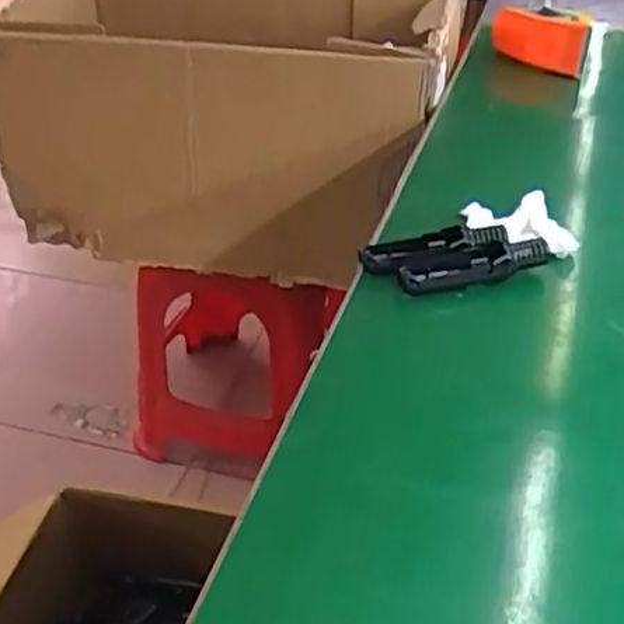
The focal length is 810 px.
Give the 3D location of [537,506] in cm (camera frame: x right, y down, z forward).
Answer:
(13.2, 11.4, 47.7)

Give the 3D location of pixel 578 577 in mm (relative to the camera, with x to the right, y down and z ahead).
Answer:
(144, 143, 440)

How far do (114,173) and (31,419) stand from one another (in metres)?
0.675

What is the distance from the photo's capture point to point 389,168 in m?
1.051

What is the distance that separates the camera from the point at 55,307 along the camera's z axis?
214.8cm

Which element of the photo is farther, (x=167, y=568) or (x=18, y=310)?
(x=18, y=310)

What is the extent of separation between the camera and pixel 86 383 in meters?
2.164

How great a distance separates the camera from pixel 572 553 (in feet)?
1.479

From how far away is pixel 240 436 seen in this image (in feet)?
4.692

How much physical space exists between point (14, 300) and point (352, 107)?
1.408 meters

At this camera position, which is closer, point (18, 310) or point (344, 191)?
point (344, 191)

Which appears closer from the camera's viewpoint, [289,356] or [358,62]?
[358,62]

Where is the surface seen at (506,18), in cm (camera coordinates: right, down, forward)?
(26.0, -39.2, 112.9)

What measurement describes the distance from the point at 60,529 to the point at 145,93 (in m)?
0.599

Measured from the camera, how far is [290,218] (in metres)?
1.157

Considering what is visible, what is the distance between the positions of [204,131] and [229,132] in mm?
38

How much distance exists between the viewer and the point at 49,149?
1.177 meters

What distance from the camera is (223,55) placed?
1.057 meters

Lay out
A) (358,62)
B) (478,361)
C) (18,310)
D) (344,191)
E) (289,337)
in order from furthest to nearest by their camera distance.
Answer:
(18,310), (289,337), (344,191), (358,62), (478,361)

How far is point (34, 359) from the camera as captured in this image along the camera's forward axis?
2167mm

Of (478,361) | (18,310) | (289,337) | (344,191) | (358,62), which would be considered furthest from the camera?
(18,310)

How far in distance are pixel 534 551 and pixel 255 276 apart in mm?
789

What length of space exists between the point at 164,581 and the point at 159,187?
553 millimetres
